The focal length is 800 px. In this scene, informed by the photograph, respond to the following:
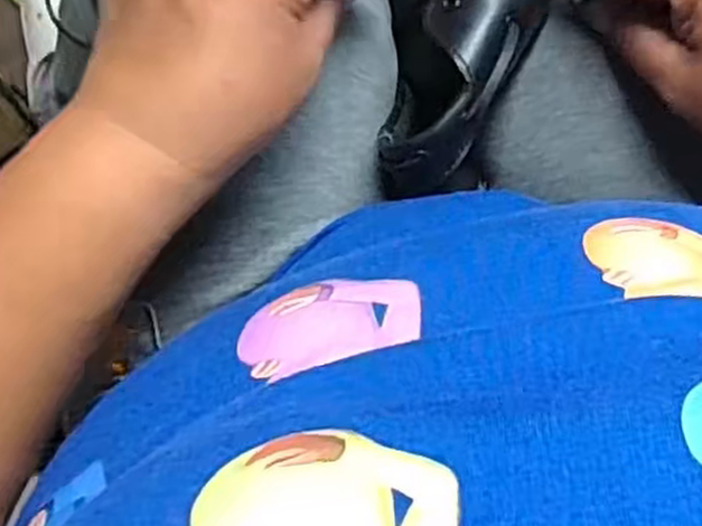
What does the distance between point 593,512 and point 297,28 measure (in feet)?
0.624

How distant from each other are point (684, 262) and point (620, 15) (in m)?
0.125

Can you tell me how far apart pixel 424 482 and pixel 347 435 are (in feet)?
0.068

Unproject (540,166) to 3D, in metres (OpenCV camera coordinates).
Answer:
(0.083, -0.042, 0.339)

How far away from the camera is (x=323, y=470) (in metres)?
0.171

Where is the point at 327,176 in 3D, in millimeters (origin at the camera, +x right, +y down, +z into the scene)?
(-8, -37, 338)

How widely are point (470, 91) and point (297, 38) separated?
0.071 metres

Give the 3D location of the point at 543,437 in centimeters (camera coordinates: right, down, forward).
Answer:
(4.0, 3.5, 16.6)

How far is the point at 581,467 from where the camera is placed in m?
0.159

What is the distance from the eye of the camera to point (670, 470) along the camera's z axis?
0.153 meters

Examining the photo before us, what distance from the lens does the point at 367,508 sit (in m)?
0.162

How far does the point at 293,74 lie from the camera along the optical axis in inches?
11.19

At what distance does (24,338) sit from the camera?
267mm

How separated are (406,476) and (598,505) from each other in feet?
0.123

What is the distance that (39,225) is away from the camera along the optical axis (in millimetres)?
258

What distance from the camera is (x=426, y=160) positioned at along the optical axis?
1.028ft

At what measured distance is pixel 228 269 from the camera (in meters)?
0.334
